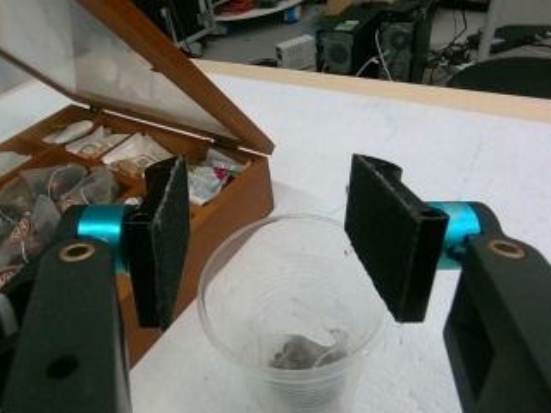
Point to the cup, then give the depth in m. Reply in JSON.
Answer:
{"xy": [288, 293], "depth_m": 0.186}

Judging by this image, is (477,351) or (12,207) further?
(12,207)

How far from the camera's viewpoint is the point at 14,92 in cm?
59.4

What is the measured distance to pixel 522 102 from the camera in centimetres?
40.3

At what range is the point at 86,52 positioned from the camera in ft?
0.706

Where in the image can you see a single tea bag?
[300,353]

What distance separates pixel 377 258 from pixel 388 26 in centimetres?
167.6

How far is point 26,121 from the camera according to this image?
492mm

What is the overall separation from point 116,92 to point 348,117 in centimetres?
22.9

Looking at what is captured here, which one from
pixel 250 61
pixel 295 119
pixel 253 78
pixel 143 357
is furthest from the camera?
pixel 250 61

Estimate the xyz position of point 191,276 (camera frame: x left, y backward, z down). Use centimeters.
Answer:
(5.4, -23.6, 4.5)

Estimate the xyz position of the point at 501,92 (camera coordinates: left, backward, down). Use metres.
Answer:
(-0.474, -0.835, -0.242)

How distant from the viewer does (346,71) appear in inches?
61.95

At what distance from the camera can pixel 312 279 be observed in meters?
0.180

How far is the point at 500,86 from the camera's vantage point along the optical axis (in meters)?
0.852

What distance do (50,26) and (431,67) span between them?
1894 mm

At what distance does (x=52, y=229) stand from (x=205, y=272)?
0.525 ft

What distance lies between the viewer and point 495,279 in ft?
0.223

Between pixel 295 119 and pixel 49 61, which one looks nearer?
pixel 49 61
